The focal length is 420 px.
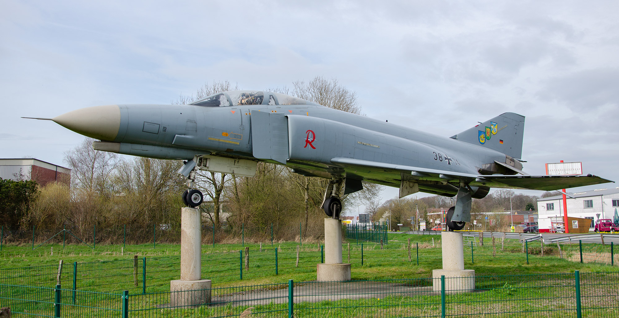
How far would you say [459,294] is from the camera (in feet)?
32.8

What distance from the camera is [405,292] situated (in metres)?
8.86

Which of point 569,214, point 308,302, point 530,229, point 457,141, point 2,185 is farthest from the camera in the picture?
point 569,214

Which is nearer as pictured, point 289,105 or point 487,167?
point 289,105

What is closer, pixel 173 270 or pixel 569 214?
pixel 173 270

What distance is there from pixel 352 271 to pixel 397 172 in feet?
20.8

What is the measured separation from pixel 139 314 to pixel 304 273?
8539 mm

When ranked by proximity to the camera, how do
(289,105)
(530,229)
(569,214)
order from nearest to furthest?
(289,105) < (530,229) < (569,214)

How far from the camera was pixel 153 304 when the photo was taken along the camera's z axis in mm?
9281

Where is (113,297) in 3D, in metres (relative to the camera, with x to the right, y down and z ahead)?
(-5.08, 3.61, 10.80)

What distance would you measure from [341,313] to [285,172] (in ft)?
85.8

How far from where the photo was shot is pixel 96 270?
14.7m

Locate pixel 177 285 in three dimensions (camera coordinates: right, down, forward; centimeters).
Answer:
(-295, 282, 930)

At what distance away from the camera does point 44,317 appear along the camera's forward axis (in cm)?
800

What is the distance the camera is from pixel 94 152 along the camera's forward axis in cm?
4053

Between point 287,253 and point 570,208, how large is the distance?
59226 mm

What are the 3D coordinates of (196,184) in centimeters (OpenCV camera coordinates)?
(-830, 185, 3072)

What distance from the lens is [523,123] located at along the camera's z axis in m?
17.3

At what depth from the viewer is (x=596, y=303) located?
925cm

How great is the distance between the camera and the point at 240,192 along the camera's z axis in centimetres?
3381

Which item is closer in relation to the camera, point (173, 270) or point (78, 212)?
point (173, 270)

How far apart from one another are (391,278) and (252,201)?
20.4 m

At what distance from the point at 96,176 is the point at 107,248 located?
13.9 metres
